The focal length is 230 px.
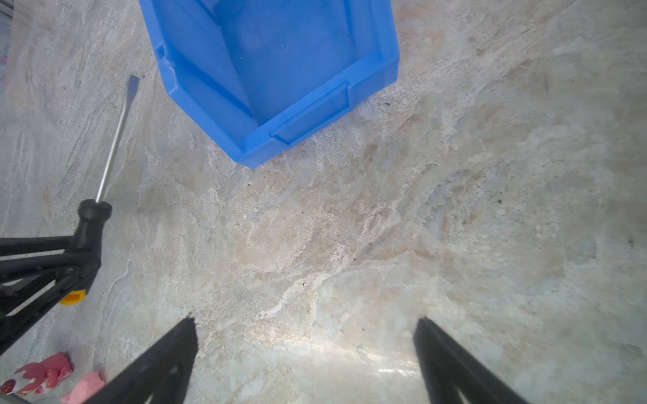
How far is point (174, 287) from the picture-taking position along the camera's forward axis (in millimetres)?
286

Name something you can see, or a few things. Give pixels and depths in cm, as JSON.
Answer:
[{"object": "yellow end cap", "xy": [73, 297], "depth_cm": 19.3}, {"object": "blue bin", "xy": [307, 116], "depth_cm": 18.7}]

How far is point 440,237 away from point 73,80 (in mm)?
633

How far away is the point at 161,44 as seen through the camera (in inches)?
6.35

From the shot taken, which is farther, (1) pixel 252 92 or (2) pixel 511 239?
(1) pixel 252 92

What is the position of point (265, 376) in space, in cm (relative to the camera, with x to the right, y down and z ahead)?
(-5.0, 17.1, 23.7)

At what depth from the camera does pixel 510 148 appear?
7.27 inches

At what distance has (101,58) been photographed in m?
0.38

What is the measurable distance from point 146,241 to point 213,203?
0.12 metres

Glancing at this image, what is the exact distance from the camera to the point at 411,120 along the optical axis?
0.695 feet

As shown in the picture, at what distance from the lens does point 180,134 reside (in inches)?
11.84

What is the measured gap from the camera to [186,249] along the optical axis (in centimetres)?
28.4

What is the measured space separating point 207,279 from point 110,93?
33.2cm

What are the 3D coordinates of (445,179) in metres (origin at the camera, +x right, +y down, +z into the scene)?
(0.117, -0.019, 0.199)

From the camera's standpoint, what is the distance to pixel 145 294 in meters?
0.30

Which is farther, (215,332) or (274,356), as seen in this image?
(215,332)

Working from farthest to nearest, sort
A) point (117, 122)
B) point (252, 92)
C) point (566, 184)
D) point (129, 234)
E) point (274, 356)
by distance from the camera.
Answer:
point (117, 122)
point (129, 234)
point (252, 92)
point (274, 356)
point (566, 184)

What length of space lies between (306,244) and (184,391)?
156mm
